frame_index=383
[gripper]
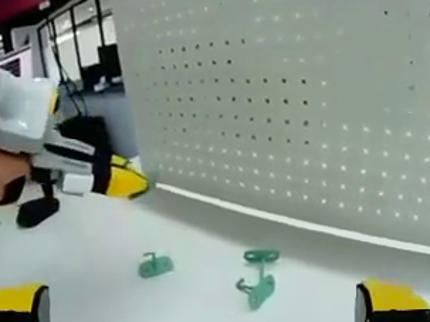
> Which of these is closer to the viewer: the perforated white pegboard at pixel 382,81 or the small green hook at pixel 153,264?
perforated white pegboard
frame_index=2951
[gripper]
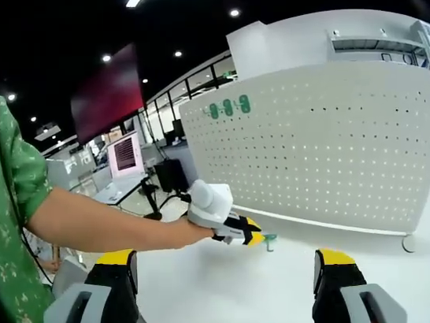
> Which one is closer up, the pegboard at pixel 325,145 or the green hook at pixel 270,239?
pegboard
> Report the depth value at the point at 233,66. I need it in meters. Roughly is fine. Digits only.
3.38
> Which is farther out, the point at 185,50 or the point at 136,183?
point at 185,50
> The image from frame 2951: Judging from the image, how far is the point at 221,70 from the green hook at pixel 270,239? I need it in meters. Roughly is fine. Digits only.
4.07
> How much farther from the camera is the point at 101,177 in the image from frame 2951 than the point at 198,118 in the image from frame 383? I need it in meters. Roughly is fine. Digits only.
3.06
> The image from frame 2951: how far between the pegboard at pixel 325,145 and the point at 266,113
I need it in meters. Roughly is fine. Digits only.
0.15
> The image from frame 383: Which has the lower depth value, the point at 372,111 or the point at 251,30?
point at 372,111
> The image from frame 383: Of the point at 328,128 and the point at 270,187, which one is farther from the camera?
point at 270,187
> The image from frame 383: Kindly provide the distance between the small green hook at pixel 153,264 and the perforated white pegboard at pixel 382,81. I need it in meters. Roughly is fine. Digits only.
0.34
